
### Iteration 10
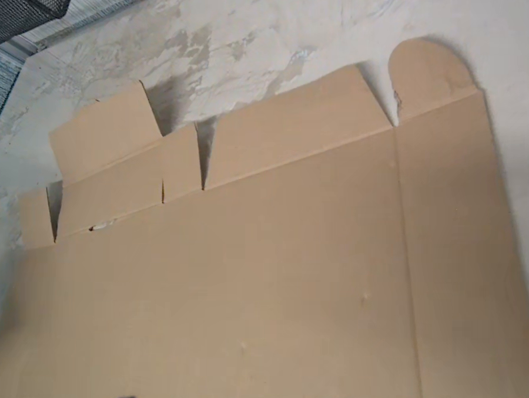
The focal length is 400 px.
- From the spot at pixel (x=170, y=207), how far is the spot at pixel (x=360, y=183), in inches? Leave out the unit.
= 6.6

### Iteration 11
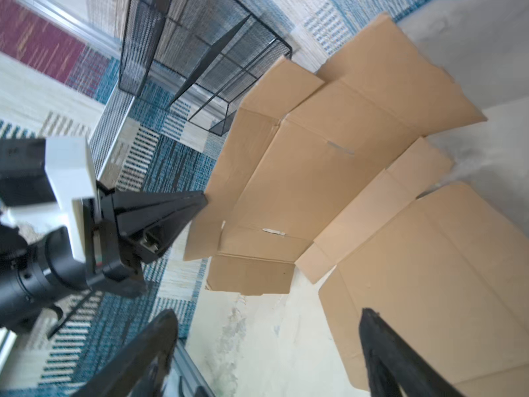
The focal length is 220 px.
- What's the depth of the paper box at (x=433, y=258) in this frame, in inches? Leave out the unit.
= 9.9

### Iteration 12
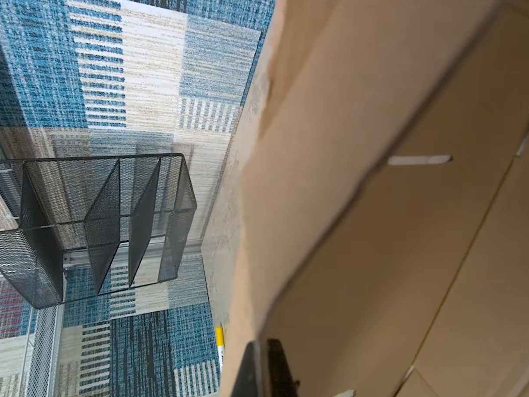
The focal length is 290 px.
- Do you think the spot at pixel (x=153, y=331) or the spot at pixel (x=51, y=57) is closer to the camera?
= spot at pixel (x=51, y=57)
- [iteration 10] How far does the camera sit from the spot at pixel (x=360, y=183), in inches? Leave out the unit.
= 8.9
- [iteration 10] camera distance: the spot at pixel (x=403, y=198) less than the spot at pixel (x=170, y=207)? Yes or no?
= yes

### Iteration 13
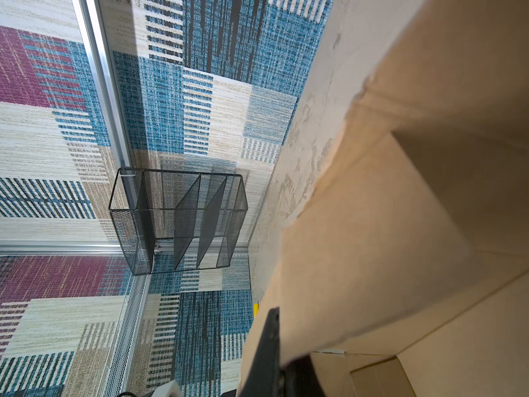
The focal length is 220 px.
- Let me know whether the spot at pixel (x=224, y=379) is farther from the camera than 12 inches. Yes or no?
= yes
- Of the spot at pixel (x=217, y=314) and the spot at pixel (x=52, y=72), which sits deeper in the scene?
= spot at pixel (x=217, y=314)

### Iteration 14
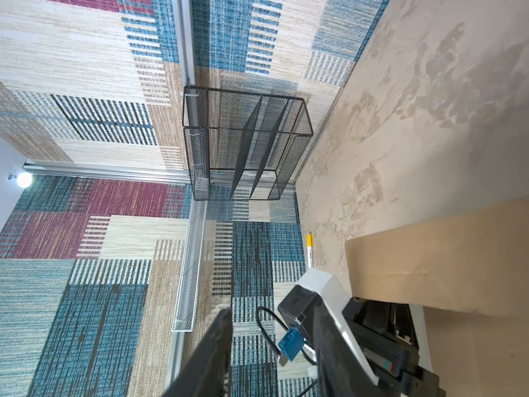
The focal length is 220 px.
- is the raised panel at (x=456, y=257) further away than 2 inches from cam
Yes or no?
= yes
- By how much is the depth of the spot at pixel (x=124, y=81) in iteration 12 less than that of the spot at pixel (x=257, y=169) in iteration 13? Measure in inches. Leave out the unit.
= 8.8
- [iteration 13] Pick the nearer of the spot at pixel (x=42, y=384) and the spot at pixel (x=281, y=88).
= spot at pixel (x=281, y=88)

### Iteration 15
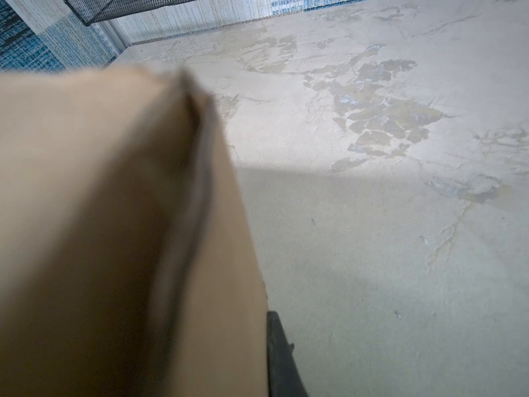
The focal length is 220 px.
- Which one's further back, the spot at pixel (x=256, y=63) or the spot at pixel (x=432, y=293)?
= spot at pixel (x=256, y=63)
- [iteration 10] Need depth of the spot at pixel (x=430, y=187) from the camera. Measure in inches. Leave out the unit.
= 7.7
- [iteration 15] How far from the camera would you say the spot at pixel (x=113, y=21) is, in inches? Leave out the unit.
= 22.2
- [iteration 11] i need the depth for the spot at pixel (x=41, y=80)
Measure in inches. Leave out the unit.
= 22.6
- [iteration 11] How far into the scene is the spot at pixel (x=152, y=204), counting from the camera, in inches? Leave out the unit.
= 8.4
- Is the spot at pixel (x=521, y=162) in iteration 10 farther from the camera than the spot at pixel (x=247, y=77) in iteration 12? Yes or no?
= no
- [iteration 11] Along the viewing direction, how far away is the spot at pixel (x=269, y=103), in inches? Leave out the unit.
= 7.1
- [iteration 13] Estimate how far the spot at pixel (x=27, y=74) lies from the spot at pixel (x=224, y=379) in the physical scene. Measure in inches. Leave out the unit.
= 33.0
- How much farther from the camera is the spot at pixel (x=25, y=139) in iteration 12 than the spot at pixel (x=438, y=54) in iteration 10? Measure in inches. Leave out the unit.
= 10.5
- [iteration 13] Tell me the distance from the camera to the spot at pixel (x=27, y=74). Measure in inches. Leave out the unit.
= 17.5
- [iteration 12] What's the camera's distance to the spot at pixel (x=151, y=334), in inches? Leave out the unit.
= 30.2
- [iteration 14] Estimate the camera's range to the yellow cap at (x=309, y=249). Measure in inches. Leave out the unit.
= 27.5
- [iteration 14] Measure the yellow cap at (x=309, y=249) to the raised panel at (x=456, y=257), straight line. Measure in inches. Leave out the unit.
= 23.0
